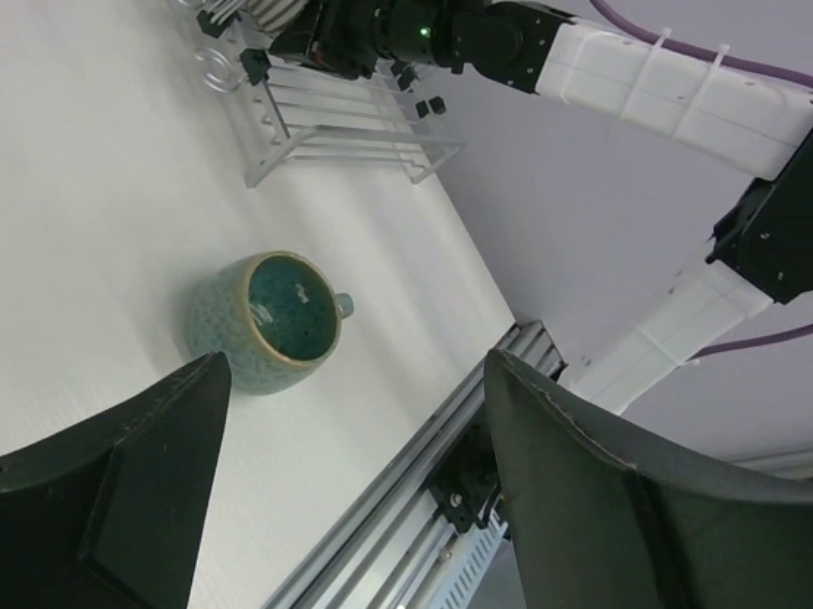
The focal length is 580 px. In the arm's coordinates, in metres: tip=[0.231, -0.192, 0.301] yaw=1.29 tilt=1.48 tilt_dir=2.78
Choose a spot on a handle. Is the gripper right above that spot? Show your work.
Handle: at (345, 301)
Where the gripper would land: (29, 523)
Gap right in the image ≈ 0.180 m
Gap up in the image ≈ 0.195 m
Image right, in the arm's axes = (cos(yaw), sin(yaw)) = (cos(1.29), sin(1.29)) = (0.277, 0.961)
Image up, in the arm's axes = (-sin(yaw), cos(yaw)) = (-0.961, 0.277)
Move = gap right × image right + gap up × image up = 0.180 × (0.277, 0.961) + 0.195 × (-0.961, 0.277) = (-0.138, 0.227) m
Goal = tip + move = (0.231, -0.192) + (-0.138, 0.227) = (0.093, 0.035) m
Distance to move = √((-0.138)² + 0.227²) = 0.266 m
Lined up (within 0.02 m)? 0.266 ≥ 0.02, so no
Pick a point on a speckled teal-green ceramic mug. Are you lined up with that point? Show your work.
Speckled teal-green ceramic mug: at (270, 311)
Where the gripper would land: (29, 523)
Gap right in the image ≈ 0.128 m
Gap up in the image ≈ 0.180 m
Image right, in the arm's axes = (cos(yaw), sin(yaw)) = (cos(1.29), sin(1.29)) = (0.277, 0.961)
Image up, in the arm's axes = (-sin(yaw), cos(yaw)) = (-0.961, 0.277)
Move = gap right × image right + gap up × image up = 0.128 × (0.277, 0.961) + 0.180 × (-0.961, 0.277) = (-0.138, 0.173) m
Goal = tip + move = (0.231, -0.192) + (-0.138, 0.173) = (0.093, -0.019) m
Distance to move = √((-0.138)² + 0.173²) = 0.221 m
Lined up (within 0.02 m)? 0.221 ≥ 0.02, so no
